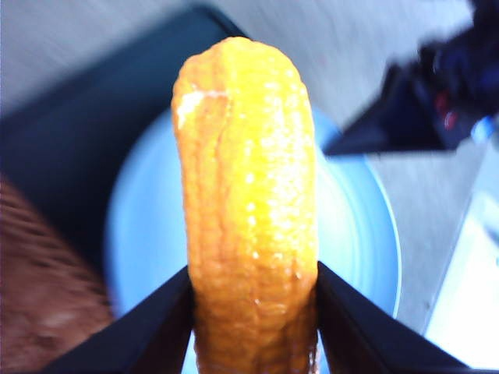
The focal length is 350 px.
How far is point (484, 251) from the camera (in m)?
0.43
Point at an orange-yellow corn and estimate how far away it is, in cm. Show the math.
Location: (243, 122)
Endpoints: (184, 213), (315, 200)
Size in pixels = √((315 − 184)² + (213 − 200)²) = 132 px
Real size ≈ 3.7 cm
Depth = focal length × real size / size in pixels = 350 × 3.7 / 132 = 9.8 cm
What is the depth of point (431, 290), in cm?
37.4
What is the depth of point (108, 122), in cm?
29.5
